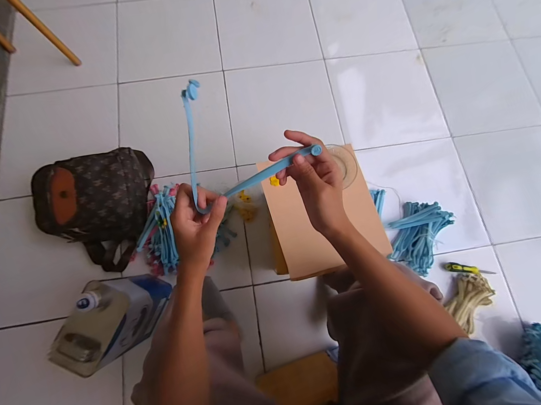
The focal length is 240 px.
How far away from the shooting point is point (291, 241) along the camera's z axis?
1.748 feet

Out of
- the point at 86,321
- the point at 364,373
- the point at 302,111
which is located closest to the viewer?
the point at 364,373

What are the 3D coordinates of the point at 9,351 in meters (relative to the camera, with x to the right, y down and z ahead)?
(-0.790, 0.453, 0.728)

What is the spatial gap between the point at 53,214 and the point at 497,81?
5.635 ft

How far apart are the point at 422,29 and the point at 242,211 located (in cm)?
106.7

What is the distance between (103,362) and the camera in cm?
51.5

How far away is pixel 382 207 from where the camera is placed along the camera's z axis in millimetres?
794

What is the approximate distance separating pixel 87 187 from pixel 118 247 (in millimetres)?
207

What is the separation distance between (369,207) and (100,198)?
699 mm

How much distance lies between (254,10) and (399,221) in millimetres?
996

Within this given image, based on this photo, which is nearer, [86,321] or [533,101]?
[86,321]

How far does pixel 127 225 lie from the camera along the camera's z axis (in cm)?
68.7

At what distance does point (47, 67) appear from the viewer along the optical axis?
0.87 metres

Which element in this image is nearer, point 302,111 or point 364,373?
point 364,373

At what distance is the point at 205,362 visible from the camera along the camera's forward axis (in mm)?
307

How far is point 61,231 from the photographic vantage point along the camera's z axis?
671 mm

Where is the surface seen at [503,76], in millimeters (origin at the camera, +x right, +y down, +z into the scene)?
(986, -534, 1019)

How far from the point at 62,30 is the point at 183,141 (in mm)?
696

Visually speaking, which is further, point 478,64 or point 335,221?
point 478,64

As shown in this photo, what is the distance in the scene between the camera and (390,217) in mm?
787

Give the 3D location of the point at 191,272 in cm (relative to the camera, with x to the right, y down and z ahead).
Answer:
(-10.2, 9.0, 30.8)

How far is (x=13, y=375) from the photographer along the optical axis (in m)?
0.73

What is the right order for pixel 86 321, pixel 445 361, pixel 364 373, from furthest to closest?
pixel 86 321 → pixel 364 373 → pixel 445 361
